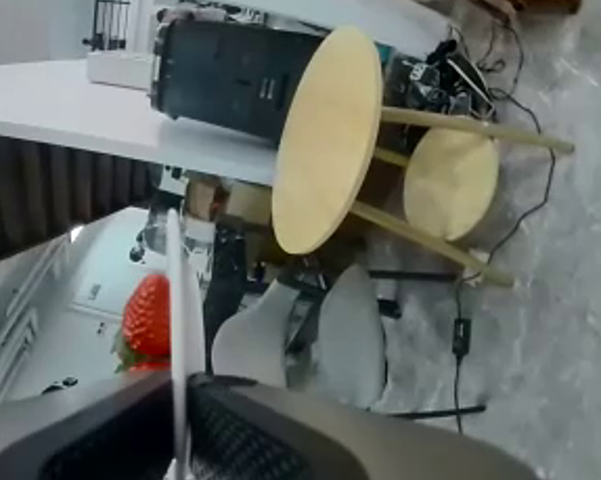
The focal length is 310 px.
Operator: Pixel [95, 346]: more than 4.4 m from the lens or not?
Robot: no
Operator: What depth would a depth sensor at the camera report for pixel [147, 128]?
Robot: Somewhere near 1.48 m.
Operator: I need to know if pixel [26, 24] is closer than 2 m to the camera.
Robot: no
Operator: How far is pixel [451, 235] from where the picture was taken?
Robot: That's 0.88 m.
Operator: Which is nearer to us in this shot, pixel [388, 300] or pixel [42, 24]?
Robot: Pixel [388, 300], by the look of it.
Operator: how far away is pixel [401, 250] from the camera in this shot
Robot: Estimated at 1.49 m.
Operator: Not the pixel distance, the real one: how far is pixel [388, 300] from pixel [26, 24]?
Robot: My estimate is 6.23 m.
